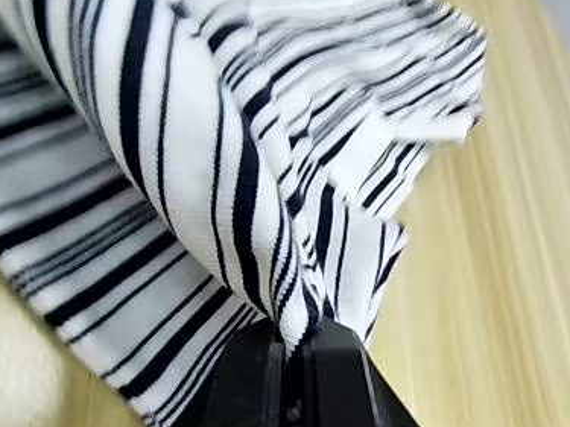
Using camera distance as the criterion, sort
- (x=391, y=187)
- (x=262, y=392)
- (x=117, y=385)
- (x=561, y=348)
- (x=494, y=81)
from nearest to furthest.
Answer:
(x=262, y=392)
(x=117, y=385)
(x=391, y=187)
(x=561, y=348)
(x=494, y=81)

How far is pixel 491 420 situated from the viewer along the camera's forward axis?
0.19 metres

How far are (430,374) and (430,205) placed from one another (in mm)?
91

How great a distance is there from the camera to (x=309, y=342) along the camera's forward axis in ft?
0.26

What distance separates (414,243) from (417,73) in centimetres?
10.5

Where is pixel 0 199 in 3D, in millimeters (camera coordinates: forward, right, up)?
(96, -56, 2)

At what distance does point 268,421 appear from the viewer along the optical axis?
6.0 centimetres

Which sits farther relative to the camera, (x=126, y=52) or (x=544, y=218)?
(x=544, y=218)

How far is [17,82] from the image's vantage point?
108 mm

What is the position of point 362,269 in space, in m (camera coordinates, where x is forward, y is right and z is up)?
(0.163, 0.028, -0.020)

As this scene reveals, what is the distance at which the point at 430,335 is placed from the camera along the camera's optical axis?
18.2cm

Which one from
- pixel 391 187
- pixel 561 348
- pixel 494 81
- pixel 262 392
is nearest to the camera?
pixel 262 392

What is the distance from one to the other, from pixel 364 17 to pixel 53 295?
20.9cm

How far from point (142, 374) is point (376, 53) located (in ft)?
0.65

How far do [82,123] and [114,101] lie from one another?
0.059 ft

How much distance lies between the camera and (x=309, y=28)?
0.21m

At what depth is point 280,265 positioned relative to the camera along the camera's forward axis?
0.305 ft

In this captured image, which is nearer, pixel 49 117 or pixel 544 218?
pixel 49 117

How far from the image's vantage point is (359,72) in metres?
0.23

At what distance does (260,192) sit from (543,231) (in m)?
0.32

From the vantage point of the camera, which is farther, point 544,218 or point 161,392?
point 544,218

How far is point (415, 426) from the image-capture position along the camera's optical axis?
0.06 meters

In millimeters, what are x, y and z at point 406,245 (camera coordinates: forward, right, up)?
(196, 52, -14)
